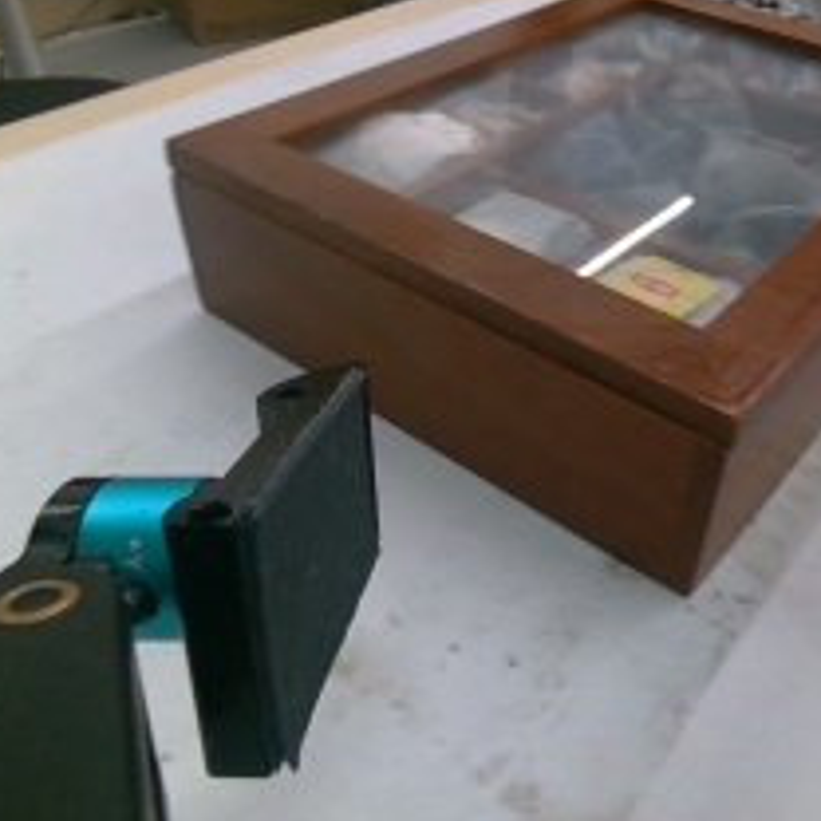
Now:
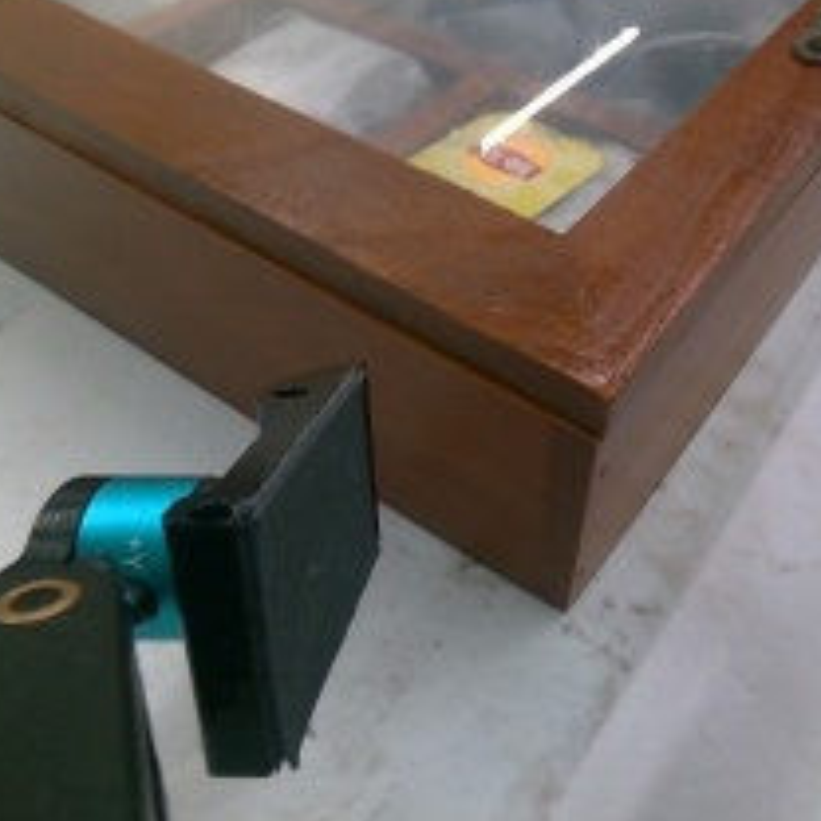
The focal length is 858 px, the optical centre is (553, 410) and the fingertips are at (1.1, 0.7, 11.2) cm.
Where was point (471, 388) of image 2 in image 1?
[645, 422]
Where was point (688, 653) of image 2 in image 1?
[777, 628]
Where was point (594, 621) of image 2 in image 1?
[708, 605]
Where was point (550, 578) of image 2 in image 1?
[681, 567]
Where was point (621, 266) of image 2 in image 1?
[740, 348]
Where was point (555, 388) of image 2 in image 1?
[703, 416]
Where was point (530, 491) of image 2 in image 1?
[676, 495]
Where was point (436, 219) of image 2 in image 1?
[620, 316]
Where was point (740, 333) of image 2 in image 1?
[809, 415]
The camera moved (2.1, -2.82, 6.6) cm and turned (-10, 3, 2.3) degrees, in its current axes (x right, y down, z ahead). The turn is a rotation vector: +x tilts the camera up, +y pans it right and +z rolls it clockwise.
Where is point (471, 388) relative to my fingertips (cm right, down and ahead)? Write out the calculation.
Same point in image 1: (645, 422)
Lens distortion: small
Without the rotation = (645, 422) rotated by (10, -3, -2.3) degrees = (598, 268)
Disparity in x = 598 - 471 = 127 px
Pixels from centre = 598 - 553 = 45 px
Depth = (focal length × move right - pixels from centre × move ahead) / disparity = (858 × 2.1 - 45 × 6.6) / 127 = (1801.8 - 297) / 127 = 1504.8 / 127 = 11.8 cm
Right of the camera = (x - centre x) × depth / focal length = (471 - 553) × 11.8 / 858 = -1.1 cm
Down from the camera = (y - centre y) × depth / focal length = (388 - 410) × 11.8 / 858 = -0.3 cm
From the fingertips = (right, down, depth) - fingertips = (-1.1, -0.3, 11.8) - (1.1, 0.7, 11.2) = (-2.2, -1.0, 0.6) cm
Between the fingers? maybe
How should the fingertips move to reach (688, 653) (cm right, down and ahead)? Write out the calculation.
Same point in image 1: (777, 628)
Lens distortion: small
Without the rotation = (777, 628) rotated by (10, -3, -2.3) degrees = (729, 464)
Disparity in y = 464 - 653 = -189 px
Pixels from centre = 464 - 410 = 54 px
Depth = (focal length × move down - pixels from centre × move ahead) / disparity = (858 × (-2.82) - 54 × 6.6) / (-189) = (-2419.56 - 356.4) / (-189) = -2775.96 / (-189) = 14.7 cm
Right of the camera = (x - centre x) × depth / focal length = (688 - 553) × 14.7 / 858 = 2.3 cm
Down from the camera = (y - centre y) × depth / focal length = (653 - 410) × 14.7 / 858 = 4.2 cm
From the fingertips = (right, down, depth) - fingertips = (2.3, 4.2, 14.7) - (1.1, 0.7, 11.2) = (1.2, 3.5, 3.5) cm
Between the fingers? no
